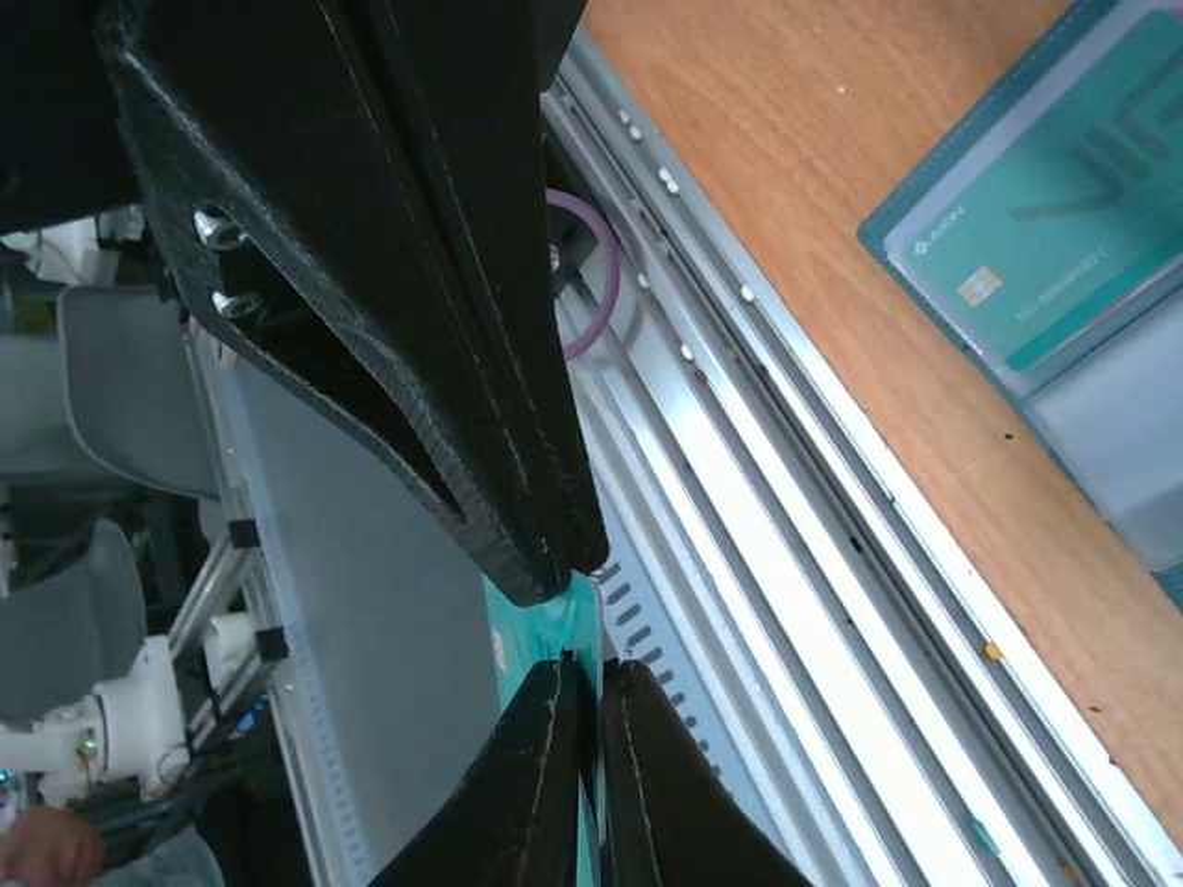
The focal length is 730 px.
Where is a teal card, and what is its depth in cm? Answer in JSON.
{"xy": [1028, 250], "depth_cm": 21.0}
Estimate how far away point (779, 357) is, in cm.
29.3
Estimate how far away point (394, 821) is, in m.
0.52
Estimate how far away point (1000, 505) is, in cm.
23.1
